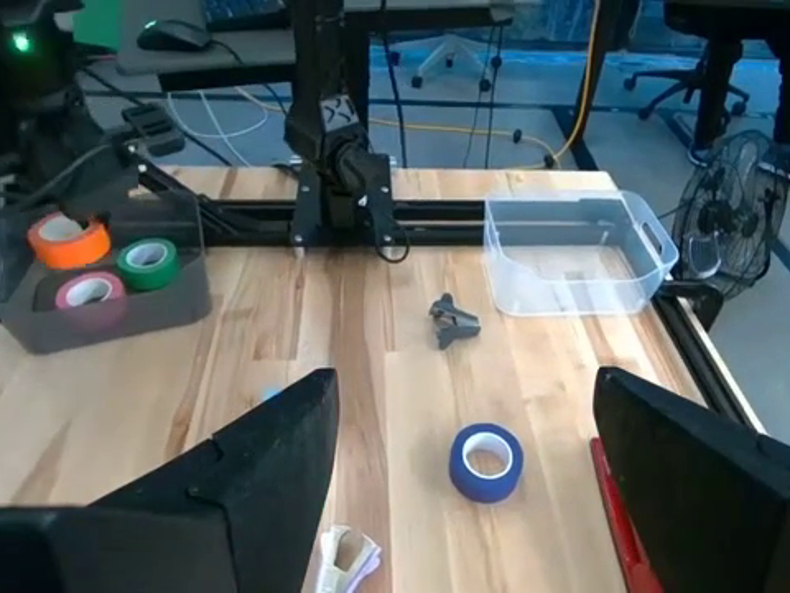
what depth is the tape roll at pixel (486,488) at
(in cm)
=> About 43.2 cm.
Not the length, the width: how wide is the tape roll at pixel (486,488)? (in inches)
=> It's about 2.4 in across.
